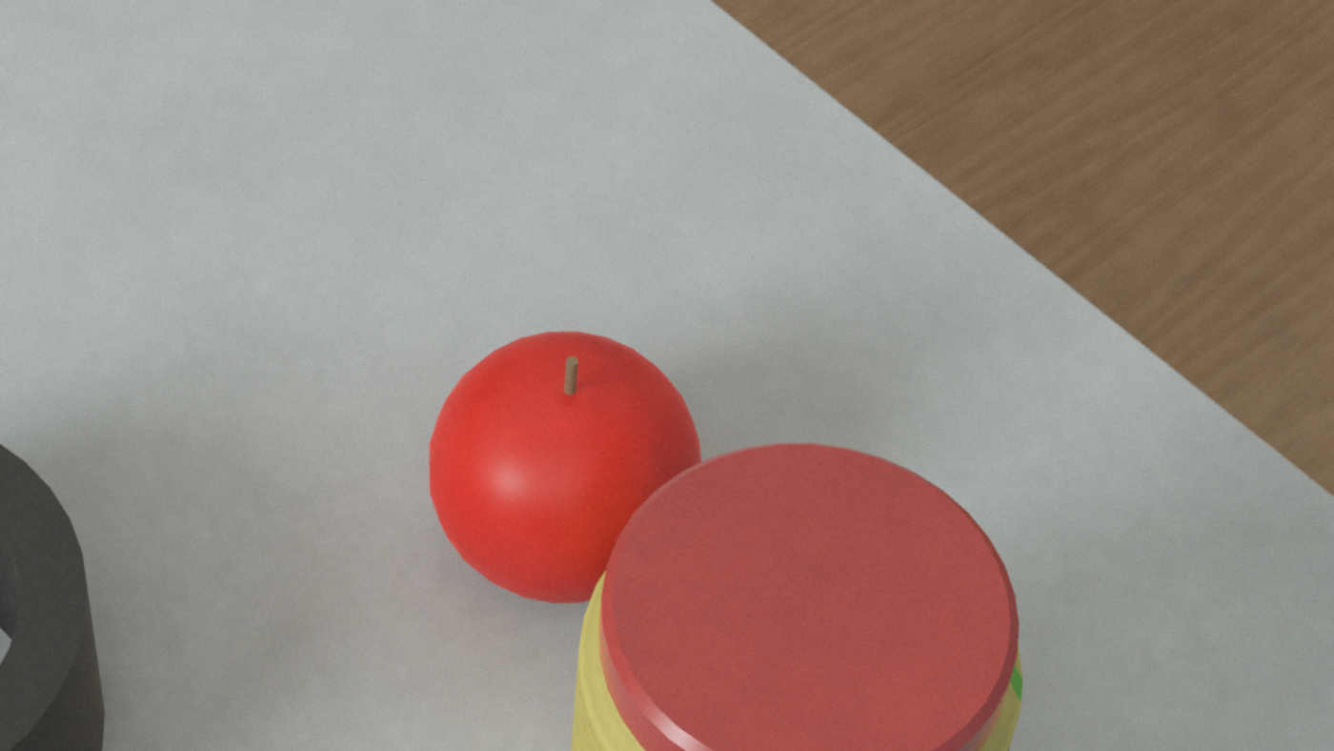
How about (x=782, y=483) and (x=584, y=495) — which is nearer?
(x=782, y=483)

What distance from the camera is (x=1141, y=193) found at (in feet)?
6.16

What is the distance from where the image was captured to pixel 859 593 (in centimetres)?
60.0

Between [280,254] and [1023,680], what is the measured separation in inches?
8.16

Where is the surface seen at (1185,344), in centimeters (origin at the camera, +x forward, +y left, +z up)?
(180.8, -29.6, 1.8)

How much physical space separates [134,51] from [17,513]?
18.4 cm

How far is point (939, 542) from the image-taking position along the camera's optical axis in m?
0.61

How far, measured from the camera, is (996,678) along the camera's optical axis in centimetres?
59.1

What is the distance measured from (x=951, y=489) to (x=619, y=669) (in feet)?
0.55

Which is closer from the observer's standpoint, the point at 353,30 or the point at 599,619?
the point at 599,619

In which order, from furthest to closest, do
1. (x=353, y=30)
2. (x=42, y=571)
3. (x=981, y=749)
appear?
(x=353, y=30), (x=42, y=571), (x=981, y=749)

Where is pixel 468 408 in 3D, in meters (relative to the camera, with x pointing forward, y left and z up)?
(0.682, 0.043, -0.007)

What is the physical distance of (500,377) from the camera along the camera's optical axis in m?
0.68

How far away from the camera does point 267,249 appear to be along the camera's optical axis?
0.77 meters

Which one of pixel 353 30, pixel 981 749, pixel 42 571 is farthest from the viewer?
pixel 353 30

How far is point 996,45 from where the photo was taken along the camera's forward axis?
1944 millimetres

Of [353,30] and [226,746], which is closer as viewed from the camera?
[226,746]

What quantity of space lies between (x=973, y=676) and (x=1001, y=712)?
0.74 inches

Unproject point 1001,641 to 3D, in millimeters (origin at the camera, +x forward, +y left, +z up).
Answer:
(596, -63, -50)

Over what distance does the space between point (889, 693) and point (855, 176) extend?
0.767ft

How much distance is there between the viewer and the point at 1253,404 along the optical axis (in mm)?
1784

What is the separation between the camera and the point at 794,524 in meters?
0.61

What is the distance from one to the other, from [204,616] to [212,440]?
48mm
